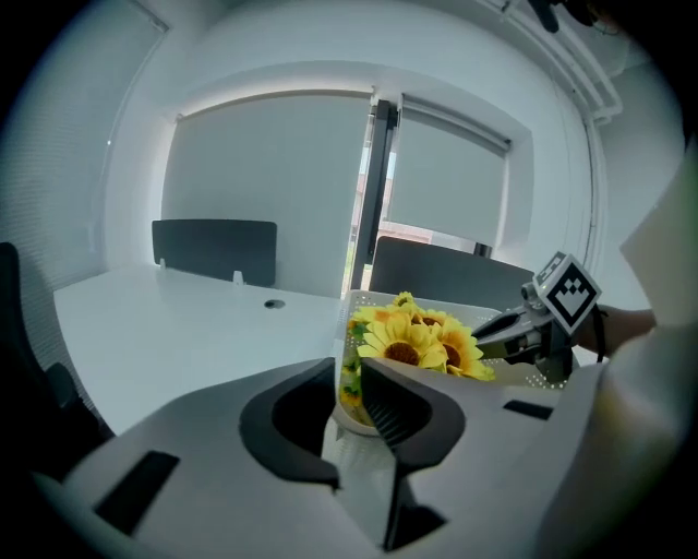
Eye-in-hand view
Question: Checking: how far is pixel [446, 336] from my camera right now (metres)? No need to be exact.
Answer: 0.17 m.

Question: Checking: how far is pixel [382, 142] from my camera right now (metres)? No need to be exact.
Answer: 0.67 m.

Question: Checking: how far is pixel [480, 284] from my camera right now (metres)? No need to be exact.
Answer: 0.54 m.

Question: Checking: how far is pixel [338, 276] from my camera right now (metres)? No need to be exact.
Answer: 0.76 m.

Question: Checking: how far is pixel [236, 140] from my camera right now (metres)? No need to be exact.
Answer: 0.58 m.

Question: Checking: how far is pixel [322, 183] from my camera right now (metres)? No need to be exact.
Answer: 0.65 m.

